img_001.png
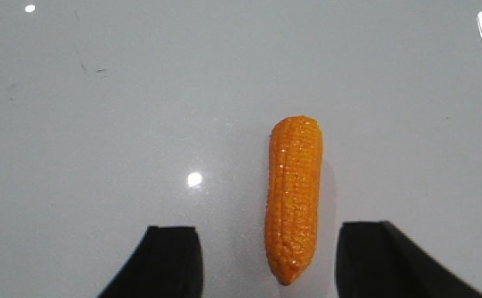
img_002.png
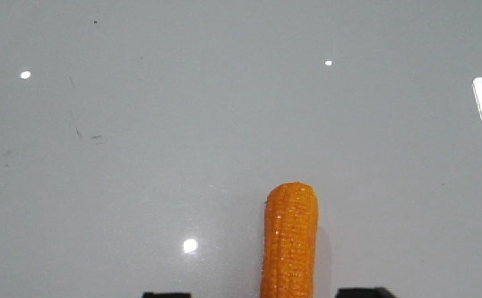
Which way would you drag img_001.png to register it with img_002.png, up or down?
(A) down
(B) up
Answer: (A)
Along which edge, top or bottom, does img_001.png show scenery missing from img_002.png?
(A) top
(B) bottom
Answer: (B)
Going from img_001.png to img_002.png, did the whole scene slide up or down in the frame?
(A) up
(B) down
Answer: (B)
